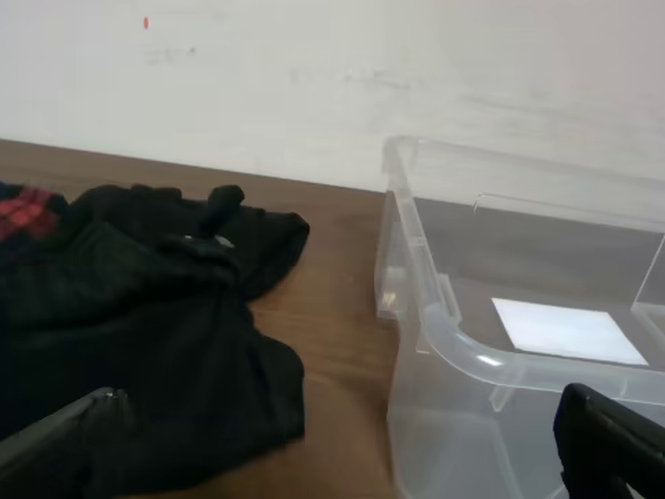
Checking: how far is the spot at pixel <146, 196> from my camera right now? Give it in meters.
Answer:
approximately 0.384 m
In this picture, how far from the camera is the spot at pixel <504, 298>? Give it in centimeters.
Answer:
approximately 43.2 cm
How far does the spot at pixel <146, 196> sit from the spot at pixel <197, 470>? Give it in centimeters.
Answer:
approximately 24.0 cm
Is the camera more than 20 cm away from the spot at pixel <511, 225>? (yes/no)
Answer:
yes
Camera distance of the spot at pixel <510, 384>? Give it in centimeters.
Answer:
approximately 16.6 cm
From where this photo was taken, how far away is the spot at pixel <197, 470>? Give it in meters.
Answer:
approximately 0.229 m
